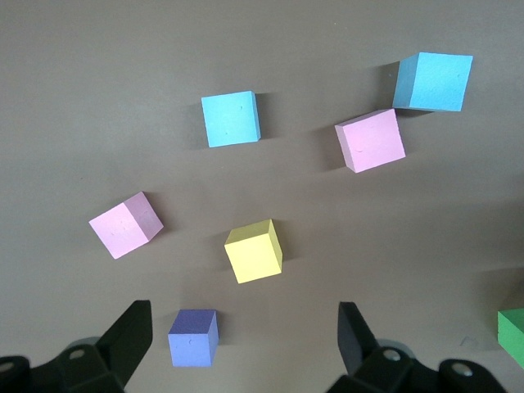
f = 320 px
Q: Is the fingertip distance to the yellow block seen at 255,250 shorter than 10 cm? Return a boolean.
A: False
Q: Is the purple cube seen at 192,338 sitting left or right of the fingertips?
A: left
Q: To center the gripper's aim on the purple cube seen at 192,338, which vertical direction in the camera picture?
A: down
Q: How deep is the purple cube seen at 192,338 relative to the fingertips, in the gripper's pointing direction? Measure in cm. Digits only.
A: 28.9
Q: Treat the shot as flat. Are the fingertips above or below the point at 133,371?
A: Above
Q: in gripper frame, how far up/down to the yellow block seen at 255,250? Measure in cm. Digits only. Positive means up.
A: -2.7
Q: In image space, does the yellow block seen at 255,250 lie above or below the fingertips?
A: Above
